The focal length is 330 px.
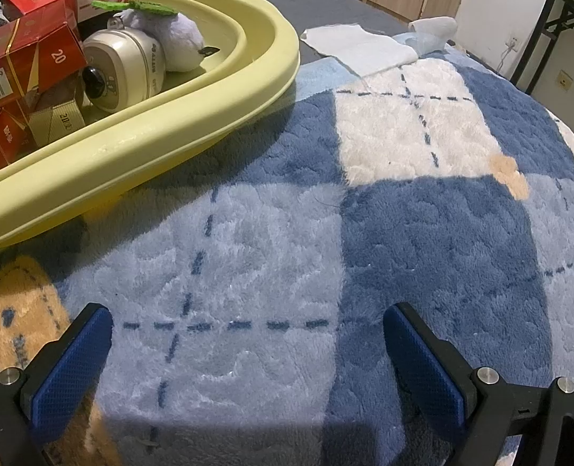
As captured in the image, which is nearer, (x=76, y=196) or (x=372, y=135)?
(x=76, y=196)

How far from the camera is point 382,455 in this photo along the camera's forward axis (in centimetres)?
8.4

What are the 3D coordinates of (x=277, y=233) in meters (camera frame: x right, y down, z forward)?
(-0.003, 0.000, 0.124)

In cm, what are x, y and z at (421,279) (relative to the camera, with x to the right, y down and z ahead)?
(5.2, 1.8, 12.1)

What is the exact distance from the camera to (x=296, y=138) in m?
0.155

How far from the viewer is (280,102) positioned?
0.171m

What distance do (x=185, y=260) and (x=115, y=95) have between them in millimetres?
93

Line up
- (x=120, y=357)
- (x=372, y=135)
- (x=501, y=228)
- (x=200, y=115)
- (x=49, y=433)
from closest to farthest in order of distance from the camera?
1. (x=49, y=433)
2. (x=120, y=357)
3. (x=200, y=115)
4. (x=501, y=228)
5. (x=372, y=135)

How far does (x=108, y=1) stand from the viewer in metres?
0.139

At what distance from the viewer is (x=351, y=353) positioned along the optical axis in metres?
0.103

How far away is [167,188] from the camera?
0.131 m

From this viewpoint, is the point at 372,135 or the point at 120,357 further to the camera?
the point at 372,135

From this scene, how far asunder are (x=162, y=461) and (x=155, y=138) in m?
0.107

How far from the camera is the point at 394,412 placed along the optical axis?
9.2 centimetres

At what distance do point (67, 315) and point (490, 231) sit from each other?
180 mm

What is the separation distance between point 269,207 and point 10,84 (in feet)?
0.401

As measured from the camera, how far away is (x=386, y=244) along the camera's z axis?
0.418 feet

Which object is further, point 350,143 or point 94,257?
point 350,143

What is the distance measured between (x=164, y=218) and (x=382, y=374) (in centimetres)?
9.8

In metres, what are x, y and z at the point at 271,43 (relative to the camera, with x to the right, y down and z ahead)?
(-0.005, -0.096, 0.149)

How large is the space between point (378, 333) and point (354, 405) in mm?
27

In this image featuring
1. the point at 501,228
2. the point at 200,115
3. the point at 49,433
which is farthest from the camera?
the point at 501,228

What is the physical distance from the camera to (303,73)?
192 millimetres
